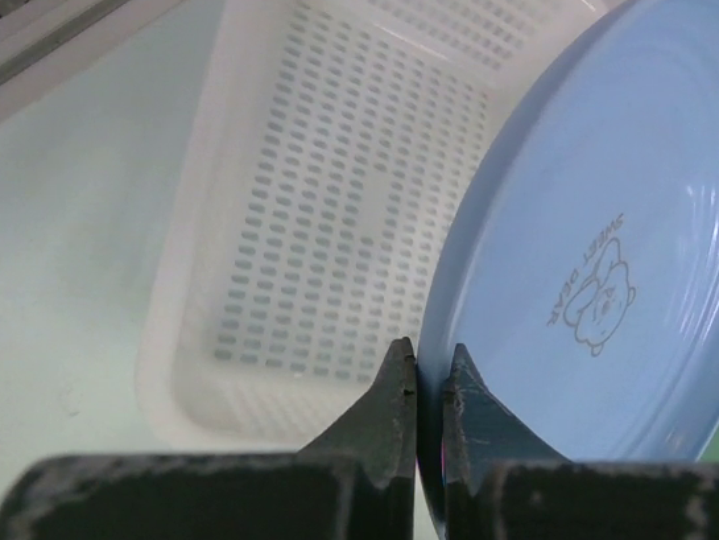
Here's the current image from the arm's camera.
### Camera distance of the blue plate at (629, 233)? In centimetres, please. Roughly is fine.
Approximately 18 cm.

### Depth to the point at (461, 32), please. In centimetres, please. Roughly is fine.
Approximately 45 cm.

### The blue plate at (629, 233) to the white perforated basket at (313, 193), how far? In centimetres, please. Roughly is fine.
Approximately 25 cm.

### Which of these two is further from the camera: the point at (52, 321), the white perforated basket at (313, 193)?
The white perforated basket at (313, 193).

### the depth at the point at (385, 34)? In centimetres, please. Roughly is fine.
Approximately 44 cm.

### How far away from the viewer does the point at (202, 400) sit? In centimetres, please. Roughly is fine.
Approximately 28 cm.

